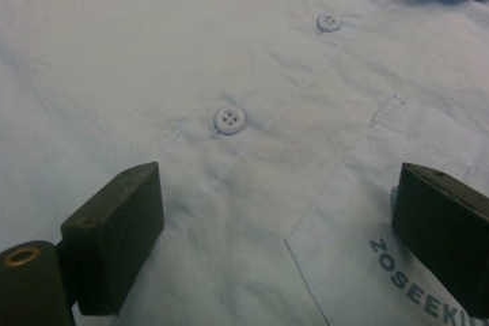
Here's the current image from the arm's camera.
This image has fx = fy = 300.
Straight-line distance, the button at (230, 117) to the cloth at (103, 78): 73 millimeters.
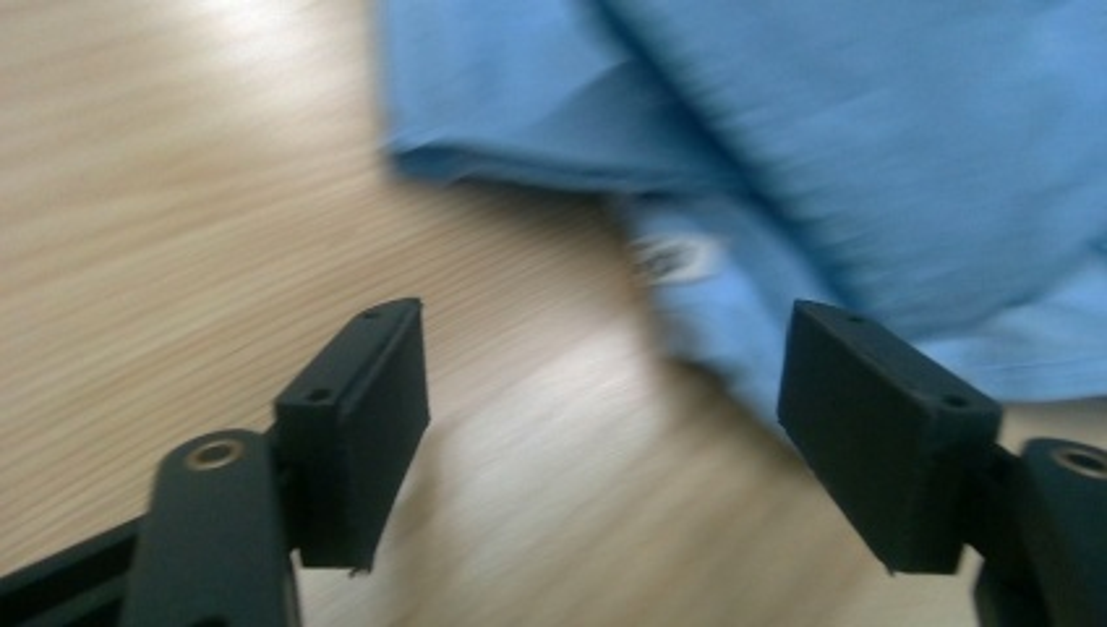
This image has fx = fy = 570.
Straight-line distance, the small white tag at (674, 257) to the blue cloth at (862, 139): 56 millimeters.
